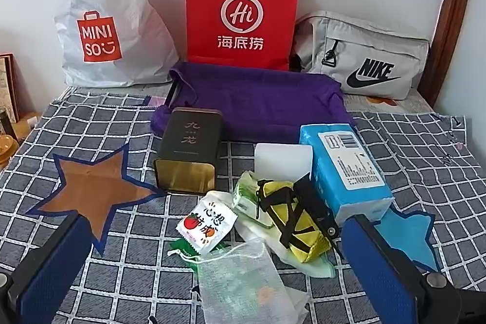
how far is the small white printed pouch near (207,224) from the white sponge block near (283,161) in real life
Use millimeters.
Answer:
137
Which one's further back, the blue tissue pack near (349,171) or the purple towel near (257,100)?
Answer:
purple towel
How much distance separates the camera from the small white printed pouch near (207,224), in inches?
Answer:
13.1
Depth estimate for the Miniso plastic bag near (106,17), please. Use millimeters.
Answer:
487
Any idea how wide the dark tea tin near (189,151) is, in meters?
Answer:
0.076
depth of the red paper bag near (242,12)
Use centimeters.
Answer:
57.0
